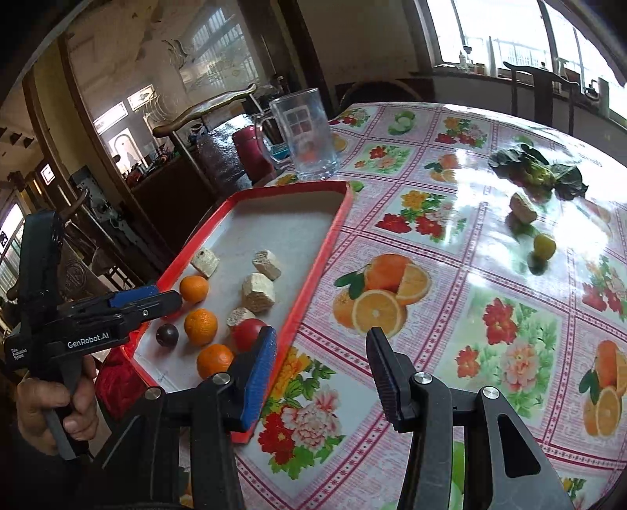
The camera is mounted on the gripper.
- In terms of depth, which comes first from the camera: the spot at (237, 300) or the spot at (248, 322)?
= spot at (248, 322)
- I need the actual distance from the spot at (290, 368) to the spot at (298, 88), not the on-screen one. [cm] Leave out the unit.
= 173.8
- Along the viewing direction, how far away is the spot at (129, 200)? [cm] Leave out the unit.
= 87.3
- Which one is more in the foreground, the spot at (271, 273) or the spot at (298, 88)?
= spot at (271, 273)
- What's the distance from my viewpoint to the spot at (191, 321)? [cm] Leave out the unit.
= 20.0
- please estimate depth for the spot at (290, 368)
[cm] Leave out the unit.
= 17.9
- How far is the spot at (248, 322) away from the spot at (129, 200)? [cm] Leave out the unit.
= 117.3
